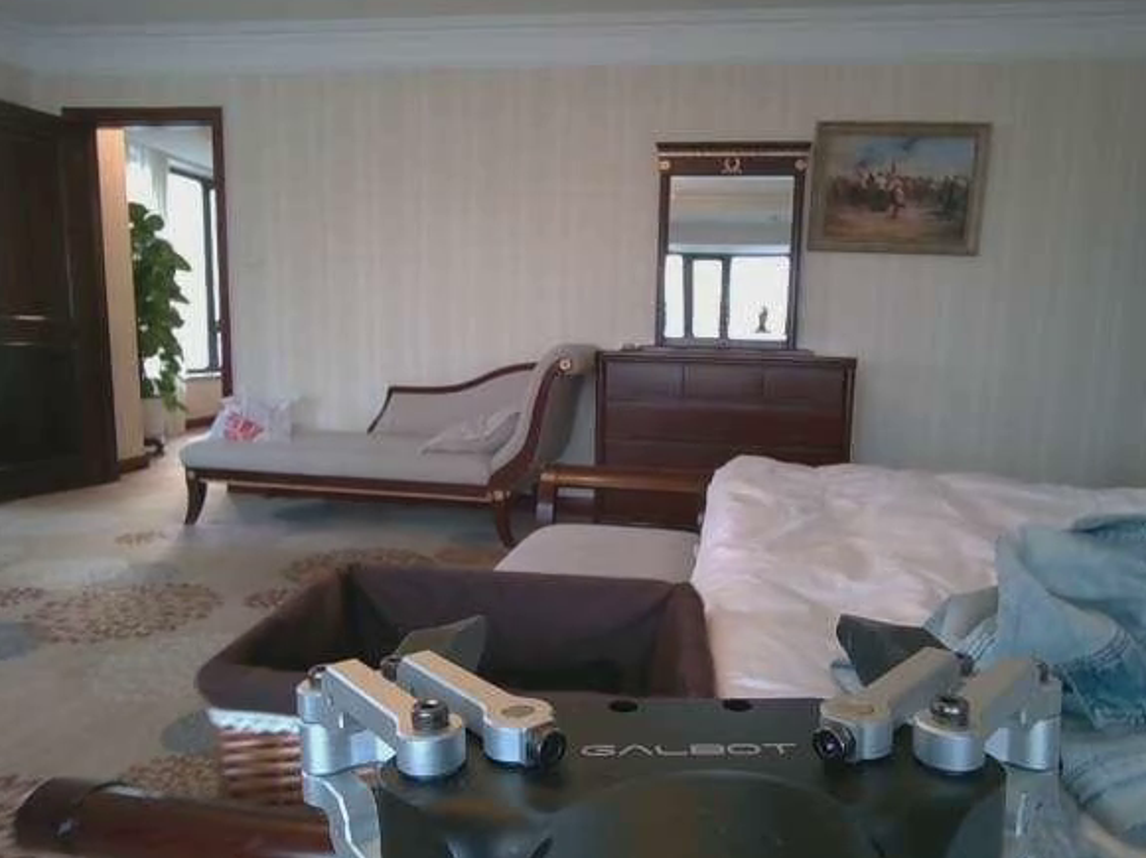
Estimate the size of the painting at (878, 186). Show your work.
Actual size: about 79.4 cm
Edge pixels: (812, 185), (982, 189)
Size in the image = sqrt((982 - 812)^2 + (189 - 185)^2) = 170 px
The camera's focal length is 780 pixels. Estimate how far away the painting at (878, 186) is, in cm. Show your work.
Depth = focal length * actual size / size in the image = 780 * 79.4 / 170 = 364.3 cm
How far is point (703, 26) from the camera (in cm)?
371.2
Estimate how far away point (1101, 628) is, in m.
0.578
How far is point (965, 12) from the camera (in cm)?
357.0
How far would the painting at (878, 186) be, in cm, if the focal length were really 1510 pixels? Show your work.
Depth = focal length * actual size / size in the image = 1510 * 79.4 / 170 = 705.3 cm
